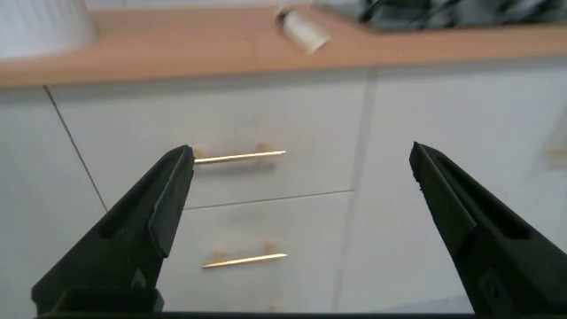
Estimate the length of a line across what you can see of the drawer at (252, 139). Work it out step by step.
Actual size ~ 42.8 cm
Endpoints: (79, 150), (356, 133)
Size in the image = sqrt((356 - 79)**2 + (150 - 133)**2) = 278 px
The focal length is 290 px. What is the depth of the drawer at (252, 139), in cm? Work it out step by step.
Depth = focal length * actual size / size in the image = 290 * 42.8 / 278 = 44.6 cm
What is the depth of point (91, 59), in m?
0.37
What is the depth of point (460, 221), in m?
0.09
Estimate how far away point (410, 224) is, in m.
0.67
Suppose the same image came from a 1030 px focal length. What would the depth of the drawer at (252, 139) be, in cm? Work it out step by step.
Depth = focal length * actual size / size in the image = 1030 * 42.8 / 278 = 158.6 cm
